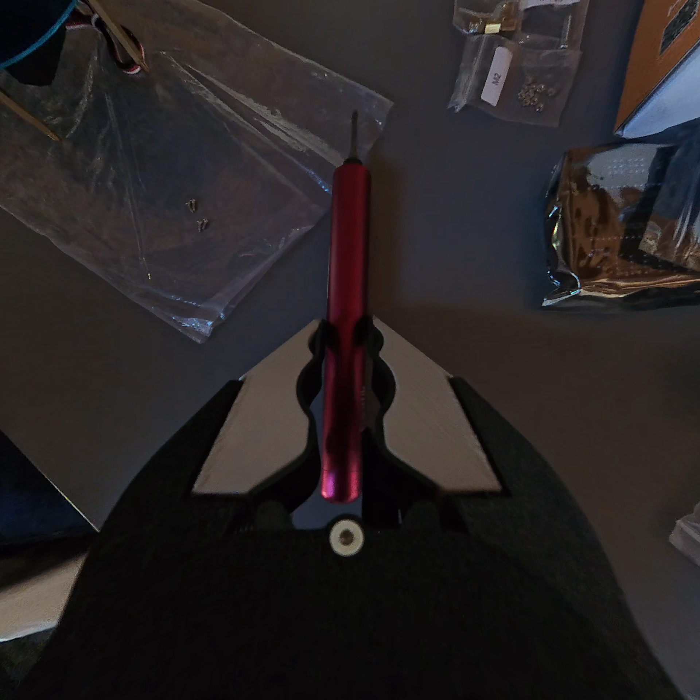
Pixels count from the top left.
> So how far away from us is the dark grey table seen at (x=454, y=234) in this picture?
I'd say 16 centimeters.
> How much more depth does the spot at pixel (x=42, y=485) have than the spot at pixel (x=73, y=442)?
Approximately 14 centimeters.
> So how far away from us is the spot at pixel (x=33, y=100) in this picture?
Maybe 19 centimeters.
